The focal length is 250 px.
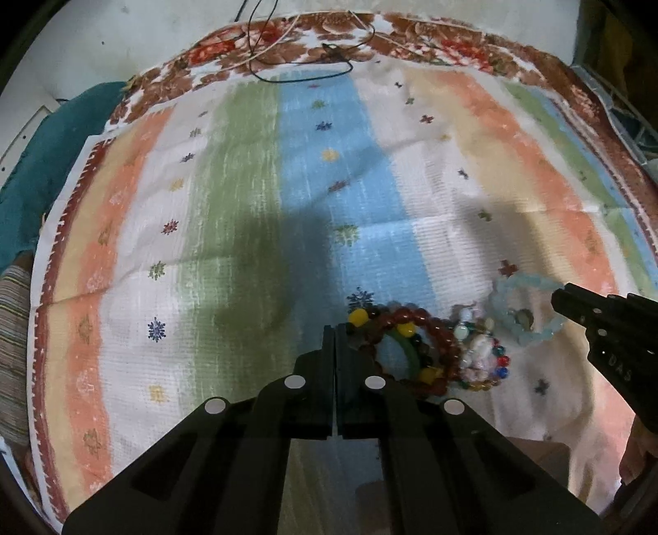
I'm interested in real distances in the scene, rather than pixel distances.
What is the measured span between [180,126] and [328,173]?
0.981 feet

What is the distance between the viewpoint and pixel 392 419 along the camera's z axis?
0.06m

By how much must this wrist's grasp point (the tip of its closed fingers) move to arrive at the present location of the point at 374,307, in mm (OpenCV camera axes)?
(32, -7, 62)

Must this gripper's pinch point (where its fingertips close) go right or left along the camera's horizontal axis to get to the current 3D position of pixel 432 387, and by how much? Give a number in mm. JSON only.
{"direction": "right", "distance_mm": 71}

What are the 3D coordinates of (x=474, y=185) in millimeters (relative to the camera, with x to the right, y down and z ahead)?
(154, -95, 235)

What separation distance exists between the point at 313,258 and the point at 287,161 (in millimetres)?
128

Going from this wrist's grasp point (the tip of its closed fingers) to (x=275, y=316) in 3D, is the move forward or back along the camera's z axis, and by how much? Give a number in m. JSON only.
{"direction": "forward", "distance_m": 0.062}

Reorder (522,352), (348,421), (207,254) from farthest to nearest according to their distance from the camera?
1. (207,254)
2. (522,352)
3. (348,421)

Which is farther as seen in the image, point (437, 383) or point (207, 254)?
point (207, 254)

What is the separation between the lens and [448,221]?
0.715 feet

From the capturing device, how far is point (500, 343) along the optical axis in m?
0.17

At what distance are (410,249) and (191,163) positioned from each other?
0.29 meters

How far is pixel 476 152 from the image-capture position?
26.1cm

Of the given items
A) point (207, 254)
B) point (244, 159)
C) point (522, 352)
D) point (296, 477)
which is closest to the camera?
point (296, 477)

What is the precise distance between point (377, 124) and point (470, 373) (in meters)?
0.30

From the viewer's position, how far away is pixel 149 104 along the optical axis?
1.252ft

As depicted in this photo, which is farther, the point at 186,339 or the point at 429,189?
the point at 429,189

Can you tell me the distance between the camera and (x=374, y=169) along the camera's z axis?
24.5 centimetres

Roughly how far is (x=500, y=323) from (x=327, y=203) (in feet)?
0.62

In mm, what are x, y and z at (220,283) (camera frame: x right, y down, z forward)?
(-98, 10, 205)

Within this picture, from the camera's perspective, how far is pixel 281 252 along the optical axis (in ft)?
0.71

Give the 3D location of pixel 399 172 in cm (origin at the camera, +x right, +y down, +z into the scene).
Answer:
(6.8, -10.2, 24.1)

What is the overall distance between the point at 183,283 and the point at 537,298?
1.098 ft

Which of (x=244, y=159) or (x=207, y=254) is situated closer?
(x=207, y=254)

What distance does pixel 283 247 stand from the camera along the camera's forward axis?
8.56 inches

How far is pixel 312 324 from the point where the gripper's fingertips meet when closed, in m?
0.06

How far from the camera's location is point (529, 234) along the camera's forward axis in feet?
0.69
